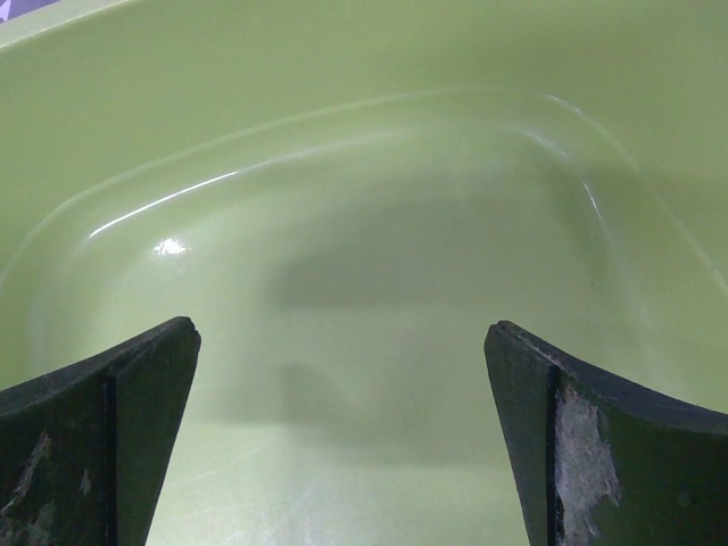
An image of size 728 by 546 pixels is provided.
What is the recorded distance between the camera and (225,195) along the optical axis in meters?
0.20

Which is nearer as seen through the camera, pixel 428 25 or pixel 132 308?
pixel 428 25

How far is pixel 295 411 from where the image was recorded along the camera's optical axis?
0.631 feet

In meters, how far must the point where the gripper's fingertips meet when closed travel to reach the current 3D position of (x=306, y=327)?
0.05

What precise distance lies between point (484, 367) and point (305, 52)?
129 millimetres

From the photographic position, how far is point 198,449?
19.2cm

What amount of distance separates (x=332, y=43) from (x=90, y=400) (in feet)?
0.41

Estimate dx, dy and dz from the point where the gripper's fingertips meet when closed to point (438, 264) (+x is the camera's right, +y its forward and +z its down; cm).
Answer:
(3.6, 4.6, -2.1)

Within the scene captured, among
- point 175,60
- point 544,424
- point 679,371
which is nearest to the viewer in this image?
point 544,424

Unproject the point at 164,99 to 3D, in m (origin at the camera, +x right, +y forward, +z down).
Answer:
(-0.067, 0.163, -0.058)

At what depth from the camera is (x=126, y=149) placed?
178mm

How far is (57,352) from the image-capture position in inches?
7.56

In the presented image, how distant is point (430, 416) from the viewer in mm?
187

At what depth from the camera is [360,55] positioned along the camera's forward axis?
0.17 m

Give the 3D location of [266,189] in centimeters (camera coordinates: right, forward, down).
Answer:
(-4.0, 20.3, -3.4)

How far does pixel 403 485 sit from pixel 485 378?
1.98 inches

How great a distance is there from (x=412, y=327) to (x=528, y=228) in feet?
0.20

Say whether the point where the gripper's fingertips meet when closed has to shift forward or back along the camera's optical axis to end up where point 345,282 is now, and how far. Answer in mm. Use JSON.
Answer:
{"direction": "forward", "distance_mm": 48}

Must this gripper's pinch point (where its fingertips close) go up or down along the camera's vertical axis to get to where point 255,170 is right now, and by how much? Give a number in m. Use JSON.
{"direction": "up", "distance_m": 0.060}

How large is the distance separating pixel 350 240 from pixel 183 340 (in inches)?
3.24

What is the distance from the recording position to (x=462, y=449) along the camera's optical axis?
183 mm

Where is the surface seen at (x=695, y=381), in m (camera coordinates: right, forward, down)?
(0.120, 0.178, 0.039)

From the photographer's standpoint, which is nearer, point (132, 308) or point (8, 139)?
point (8, 139)

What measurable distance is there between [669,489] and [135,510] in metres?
0.10

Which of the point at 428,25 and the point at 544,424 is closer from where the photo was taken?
the point at 544,424

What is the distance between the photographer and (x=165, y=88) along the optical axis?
159mm

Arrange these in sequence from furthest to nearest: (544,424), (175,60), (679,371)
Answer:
(679,371)
(175,60)
(544,424)
